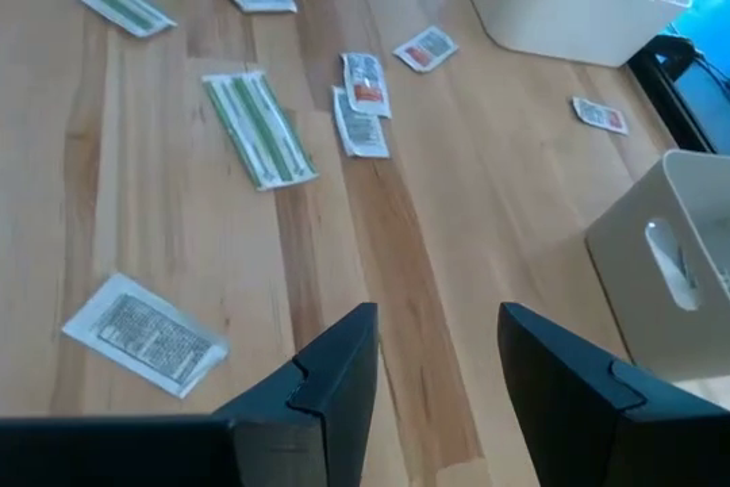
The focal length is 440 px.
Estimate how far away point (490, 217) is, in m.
0.307
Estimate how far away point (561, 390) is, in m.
0.072
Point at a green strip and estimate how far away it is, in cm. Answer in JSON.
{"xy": [261, 129], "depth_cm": 27.3}
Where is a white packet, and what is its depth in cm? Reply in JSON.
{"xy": [145, 332], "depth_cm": 19.7}
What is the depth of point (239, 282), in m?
0.223
